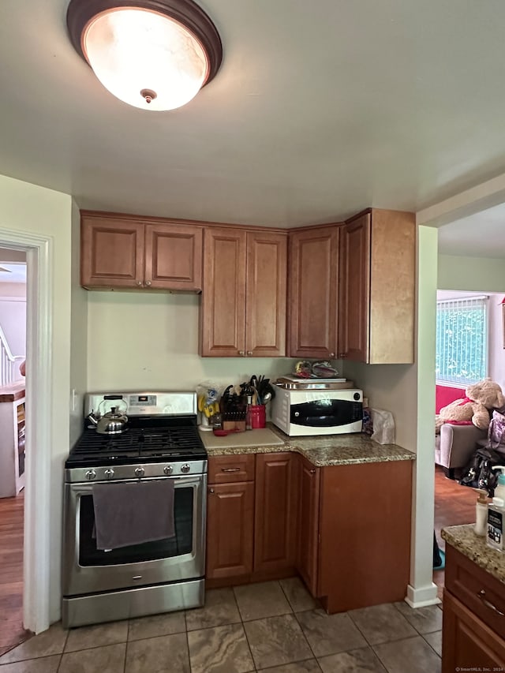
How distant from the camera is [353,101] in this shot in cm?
121

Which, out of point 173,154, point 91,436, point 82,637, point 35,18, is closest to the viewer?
point 35,18

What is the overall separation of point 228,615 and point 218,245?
2255 millimetres

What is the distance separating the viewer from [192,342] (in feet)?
9.48

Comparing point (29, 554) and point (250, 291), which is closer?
point (29, 554)

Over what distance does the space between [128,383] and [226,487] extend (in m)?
1.07

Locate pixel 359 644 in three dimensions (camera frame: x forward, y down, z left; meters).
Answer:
(1.97, 1.60, -0.56)

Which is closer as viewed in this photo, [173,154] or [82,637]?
[173,154]

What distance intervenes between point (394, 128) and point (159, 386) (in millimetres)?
2211

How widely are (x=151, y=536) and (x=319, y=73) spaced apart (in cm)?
220

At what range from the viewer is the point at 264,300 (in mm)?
2695

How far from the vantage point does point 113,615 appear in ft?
6.80

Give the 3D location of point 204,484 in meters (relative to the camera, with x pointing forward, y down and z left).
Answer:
(2.20, 0.86, 0.28)

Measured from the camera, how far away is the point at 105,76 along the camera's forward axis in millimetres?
981

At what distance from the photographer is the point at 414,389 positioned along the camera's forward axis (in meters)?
2.29

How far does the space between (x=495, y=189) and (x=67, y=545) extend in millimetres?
2798

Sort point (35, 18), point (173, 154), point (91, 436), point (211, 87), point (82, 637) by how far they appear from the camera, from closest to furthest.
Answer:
point (35, 18)
point (211, 87)
point (173, 154)
point (82, 637)
point (91, 436)

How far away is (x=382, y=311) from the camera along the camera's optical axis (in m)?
2.28

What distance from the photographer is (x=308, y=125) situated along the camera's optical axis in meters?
1.35

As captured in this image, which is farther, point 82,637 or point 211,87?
point 82,637

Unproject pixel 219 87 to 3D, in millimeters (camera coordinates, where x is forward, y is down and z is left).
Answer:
(1145, -752, 99)

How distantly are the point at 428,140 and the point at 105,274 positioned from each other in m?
1.91

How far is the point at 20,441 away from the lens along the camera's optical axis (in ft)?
12.4
